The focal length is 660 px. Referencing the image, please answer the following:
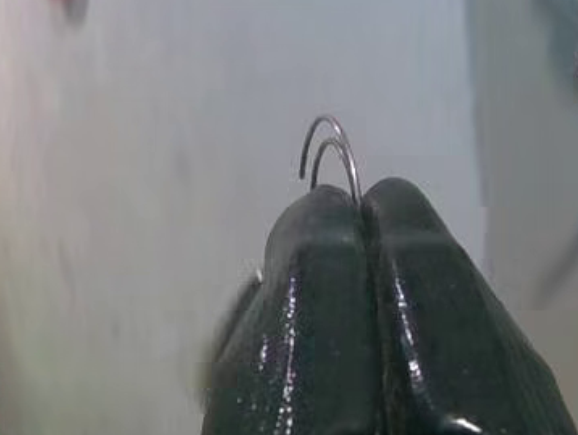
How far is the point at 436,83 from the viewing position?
0.632 ft

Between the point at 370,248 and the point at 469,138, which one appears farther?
the point at 469,138

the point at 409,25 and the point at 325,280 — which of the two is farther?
the point at 409,25

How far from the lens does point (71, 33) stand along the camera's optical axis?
54.8cm

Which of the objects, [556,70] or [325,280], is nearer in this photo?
[325,280]

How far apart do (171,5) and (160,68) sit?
4.4cm

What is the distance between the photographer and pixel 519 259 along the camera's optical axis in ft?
0.582

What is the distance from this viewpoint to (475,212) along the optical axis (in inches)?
7.42

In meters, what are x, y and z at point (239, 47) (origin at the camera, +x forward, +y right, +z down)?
(0.299, -0.023, -0.078)

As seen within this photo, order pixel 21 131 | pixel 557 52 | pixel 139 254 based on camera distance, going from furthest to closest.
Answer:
pixel 21 131
pixel 139 254
pixel 557 52

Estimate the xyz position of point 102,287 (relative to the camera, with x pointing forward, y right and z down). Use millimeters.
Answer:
(614, -171, 62)

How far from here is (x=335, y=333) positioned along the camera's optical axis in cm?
6.4

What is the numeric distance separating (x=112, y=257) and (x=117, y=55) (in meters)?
0.180

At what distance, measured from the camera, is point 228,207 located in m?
0.339

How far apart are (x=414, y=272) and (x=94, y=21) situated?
47.7cm

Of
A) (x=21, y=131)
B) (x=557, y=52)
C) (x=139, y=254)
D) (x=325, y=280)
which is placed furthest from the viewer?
(x=21, y=131)

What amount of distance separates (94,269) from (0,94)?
15.06 inches

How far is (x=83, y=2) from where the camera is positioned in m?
0.507

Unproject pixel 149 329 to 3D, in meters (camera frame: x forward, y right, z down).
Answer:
(0.507, -0.105, 0.083)

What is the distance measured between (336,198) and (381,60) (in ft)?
0.436

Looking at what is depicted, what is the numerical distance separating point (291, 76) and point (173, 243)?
0.625ft

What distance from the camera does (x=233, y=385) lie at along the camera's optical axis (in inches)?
2.49

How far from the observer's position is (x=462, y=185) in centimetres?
19.1
